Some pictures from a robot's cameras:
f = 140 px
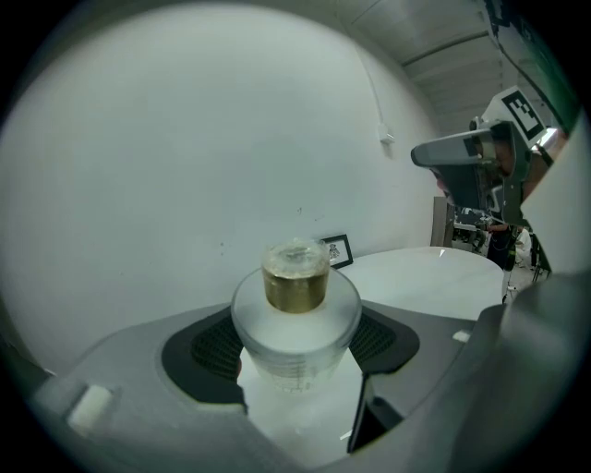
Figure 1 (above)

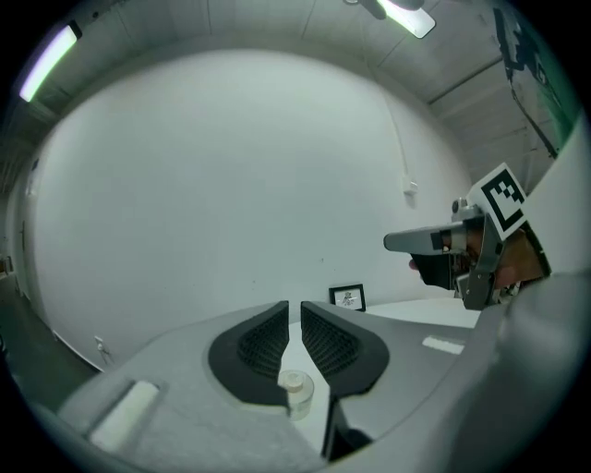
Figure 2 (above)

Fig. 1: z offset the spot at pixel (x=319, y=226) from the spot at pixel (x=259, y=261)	72 mm
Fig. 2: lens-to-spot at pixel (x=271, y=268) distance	467 mm
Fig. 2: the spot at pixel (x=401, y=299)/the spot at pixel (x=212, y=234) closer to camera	the spot at pixel (x=212, y=234)
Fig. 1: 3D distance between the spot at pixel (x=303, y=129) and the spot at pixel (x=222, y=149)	266 mm
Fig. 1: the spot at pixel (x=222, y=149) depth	313 mm
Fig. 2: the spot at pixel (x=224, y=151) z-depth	434 mm
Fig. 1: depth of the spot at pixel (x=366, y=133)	519 mm
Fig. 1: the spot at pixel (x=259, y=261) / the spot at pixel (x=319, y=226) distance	231 mm
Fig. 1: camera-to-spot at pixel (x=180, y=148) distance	265 mm
